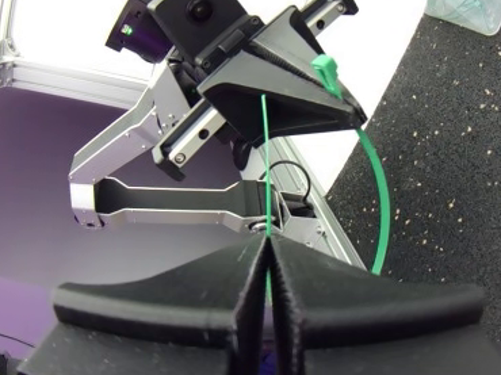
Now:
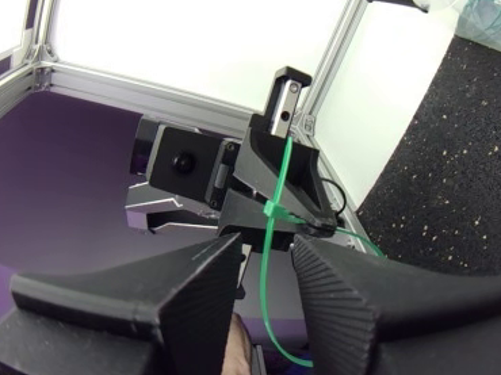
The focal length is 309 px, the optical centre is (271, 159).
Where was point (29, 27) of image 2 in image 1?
out of view
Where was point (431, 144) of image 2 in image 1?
[400, 125]
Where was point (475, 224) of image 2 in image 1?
[450, 206]
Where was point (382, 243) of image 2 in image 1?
[353, 228]
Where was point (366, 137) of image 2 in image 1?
hidden
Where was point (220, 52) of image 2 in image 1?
hidden
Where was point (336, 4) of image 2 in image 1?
out of view
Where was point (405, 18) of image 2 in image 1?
out of view
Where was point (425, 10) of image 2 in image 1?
out of view
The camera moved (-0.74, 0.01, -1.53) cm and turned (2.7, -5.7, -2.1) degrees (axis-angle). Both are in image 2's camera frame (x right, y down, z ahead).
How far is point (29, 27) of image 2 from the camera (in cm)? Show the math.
In image 1: out of view, so can't triangulate
Depth ≈ 53.5 cm
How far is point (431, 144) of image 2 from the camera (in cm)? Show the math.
In image 1: (400, 125)
Lens distortion: too large to triangulate
Depth ≈ 40.5 cm
